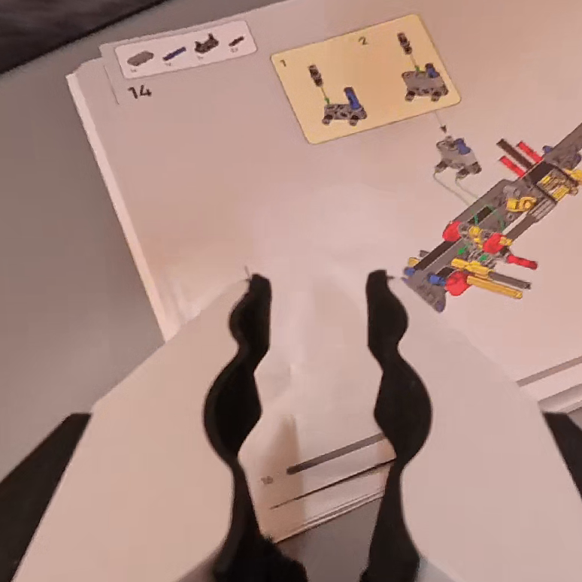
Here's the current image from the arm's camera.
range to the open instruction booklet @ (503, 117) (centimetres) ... 24
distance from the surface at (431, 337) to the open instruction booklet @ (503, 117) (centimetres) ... 16
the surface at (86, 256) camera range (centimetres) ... 21
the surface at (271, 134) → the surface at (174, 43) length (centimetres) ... 6
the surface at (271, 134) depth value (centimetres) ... 24
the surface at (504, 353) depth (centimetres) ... 20
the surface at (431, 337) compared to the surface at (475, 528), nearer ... surface at (475, 528)
